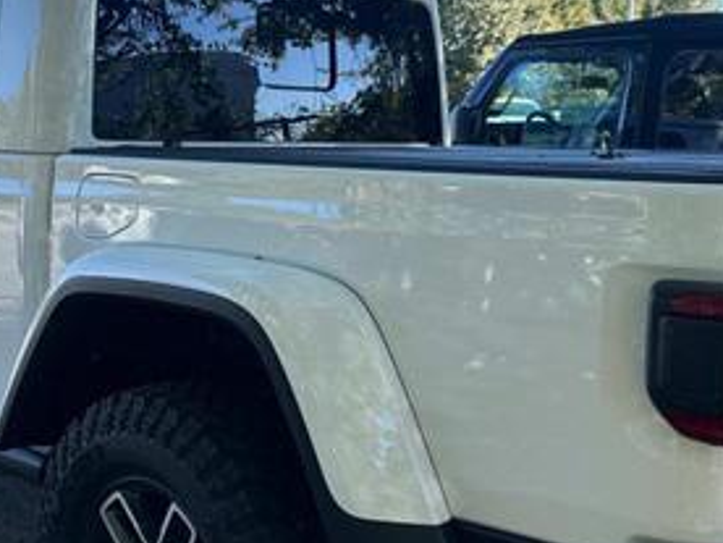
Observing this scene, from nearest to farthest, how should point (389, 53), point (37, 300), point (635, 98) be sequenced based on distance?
point (37, 300) < point (389, 53) < point (635, 98)

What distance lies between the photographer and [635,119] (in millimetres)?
5704

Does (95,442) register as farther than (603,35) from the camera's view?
No

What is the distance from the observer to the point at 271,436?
248 centimetres

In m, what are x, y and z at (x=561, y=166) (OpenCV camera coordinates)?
(0.36, -0.19, 2.05)

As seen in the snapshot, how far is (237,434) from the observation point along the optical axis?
2.44 meters

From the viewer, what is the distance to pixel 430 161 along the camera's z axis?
7.43 feet

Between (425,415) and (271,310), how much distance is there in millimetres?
379

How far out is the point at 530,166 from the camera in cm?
209

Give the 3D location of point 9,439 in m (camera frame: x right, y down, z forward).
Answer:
(-0.92, 0.44, 2.92)

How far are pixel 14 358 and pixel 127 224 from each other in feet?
1.91

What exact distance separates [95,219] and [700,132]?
3639mm

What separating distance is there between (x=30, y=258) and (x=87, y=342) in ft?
0.87

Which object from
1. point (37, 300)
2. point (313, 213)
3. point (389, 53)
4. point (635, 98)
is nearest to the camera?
point (313, 213)

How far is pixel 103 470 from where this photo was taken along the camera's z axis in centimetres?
261

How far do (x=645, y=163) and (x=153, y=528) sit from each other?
139cm

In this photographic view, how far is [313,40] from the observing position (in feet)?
12.3

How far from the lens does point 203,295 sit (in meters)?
2.37

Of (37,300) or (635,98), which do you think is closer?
(37,300)

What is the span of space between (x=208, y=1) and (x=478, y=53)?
2953 cm

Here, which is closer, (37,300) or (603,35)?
(37,300)

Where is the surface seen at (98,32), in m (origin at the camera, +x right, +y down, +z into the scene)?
(-0.72, -0.65, 3.01)

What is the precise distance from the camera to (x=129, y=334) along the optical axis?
2854 mm
